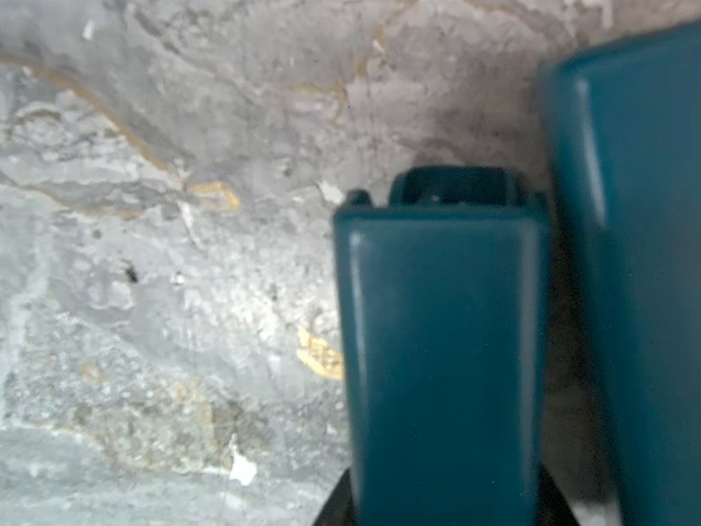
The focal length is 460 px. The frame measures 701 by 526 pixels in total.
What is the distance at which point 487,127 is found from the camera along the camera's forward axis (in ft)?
0.258

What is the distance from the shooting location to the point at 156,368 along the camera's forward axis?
116mm

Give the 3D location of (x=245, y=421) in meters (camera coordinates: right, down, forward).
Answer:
(-0.022, 0.033, 0.115)

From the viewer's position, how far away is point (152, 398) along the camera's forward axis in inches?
4.70

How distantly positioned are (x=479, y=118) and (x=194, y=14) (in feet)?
0.176

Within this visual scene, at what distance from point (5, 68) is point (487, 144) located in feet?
0.305

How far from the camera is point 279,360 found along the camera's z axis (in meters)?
0.107

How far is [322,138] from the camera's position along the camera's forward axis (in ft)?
0.289

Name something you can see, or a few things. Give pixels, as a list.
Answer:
- twin bar [697, 325]

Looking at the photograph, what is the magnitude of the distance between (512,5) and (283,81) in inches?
1.68

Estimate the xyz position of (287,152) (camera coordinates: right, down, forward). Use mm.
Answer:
(-11, -20, 91)

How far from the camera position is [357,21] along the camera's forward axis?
79 millimetres

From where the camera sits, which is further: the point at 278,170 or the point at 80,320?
the point at 80,320

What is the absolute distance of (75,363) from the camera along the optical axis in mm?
122

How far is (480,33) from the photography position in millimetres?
74

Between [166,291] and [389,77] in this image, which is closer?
[389,77]

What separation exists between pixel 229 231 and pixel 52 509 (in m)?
0.091
